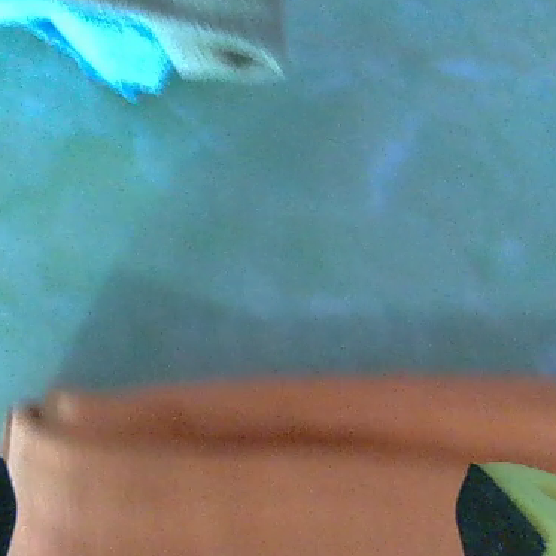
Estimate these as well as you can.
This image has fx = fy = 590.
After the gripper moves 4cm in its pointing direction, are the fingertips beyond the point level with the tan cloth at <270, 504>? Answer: Nope
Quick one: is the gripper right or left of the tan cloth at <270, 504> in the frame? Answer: Left
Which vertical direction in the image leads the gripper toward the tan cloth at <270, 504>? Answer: Down
